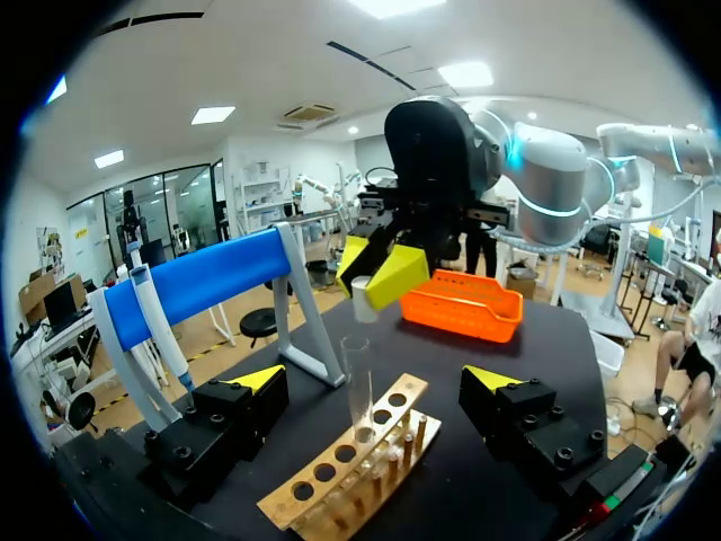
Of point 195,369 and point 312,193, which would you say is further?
point 312,193

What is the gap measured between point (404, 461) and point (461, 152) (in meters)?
0.322

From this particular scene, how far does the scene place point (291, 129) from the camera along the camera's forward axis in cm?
390.1

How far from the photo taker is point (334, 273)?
3.017 m

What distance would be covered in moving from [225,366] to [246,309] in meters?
0.950

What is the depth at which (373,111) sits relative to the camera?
11.367 feet

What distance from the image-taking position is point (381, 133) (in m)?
5.210

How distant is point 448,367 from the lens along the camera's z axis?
1.333 ft

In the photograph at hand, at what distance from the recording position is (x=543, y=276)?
249.6cm

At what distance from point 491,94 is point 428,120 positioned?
388.5cm

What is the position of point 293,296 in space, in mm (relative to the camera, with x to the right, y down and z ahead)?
(-861, 170, 2544)

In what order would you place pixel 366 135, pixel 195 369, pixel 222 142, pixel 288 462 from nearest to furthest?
1. pixel 288 462
2. pixel 195 369
3. pixel 222 142
4. pixel 366 135

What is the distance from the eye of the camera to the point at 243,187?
3.860 metres

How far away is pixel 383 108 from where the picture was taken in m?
3.372

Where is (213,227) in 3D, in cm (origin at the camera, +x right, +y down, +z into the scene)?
(-382.1, -131.8, 476.8)

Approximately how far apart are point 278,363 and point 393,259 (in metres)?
0.402

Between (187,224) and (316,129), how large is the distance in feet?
11.868

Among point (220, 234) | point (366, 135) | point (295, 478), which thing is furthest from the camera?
point (366, 135)

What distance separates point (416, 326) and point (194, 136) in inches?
189.38

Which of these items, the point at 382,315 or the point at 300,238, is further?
the point at 300,238

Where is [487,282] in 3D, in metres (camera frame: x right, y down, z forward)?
(0.291, 0.002, 0.554)

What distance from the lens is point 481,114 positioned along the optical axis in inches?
8.00

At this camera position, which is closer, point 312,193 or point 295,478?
point 295,478
